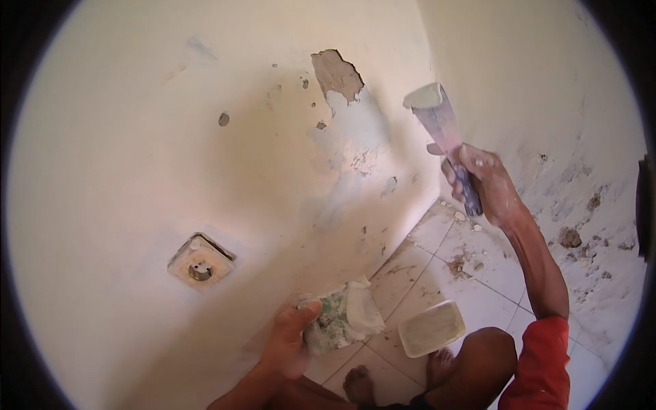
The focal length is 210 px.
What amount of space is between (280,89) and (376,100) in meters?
0.193

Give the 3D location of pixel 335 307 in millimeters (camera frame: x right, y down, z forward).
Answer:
(5, 128, 254)

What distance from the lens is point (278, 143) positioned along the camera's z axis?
0.890 ft

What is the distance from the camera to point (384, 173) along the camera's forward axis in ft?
1.536

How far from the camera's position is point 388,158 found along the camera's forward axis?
17.84 inches

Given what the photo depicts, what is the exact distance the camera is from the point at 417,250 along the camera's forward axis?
747mm

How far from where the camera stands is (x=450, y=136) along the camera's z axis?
21.5cm

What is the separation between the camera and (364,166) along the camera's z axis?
0.415 meters

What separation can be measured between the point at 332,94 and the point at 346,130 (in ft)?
0.234

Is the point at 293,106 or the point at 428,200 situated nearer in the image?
the point at 293,106

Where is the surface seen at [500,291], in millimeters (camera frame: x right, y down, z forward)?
(599, 293, 523)

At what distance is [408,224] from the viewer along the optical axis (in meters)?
0.749

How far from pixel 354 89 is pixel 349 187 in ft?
0.617

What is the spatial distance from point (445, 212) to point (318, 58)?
751 millimetres

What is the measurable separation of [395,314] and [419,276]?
0.165 m

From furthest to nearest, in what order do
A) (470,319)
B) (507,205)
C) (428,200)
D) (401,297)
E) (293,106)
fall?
(428,200) → (401,297) → (470,319) → (293,106) → (507,205)

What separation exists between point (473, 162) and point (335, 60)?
0.243m

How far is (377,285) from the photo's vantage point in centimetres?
74.0

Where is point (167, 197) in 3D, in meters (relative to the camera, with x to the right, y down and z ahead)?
(-0.192, -0.014, 0.193)

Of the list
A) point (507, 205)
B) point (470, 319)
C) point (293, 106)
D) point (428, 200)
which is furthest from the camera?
point (428, 200)

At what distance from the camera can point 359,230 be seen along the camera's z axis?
0.519 m

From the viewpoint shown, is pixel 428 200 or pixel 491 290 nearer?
pixel 491 290

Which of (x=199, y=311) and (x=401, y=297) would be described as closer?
(x=199, y=311)
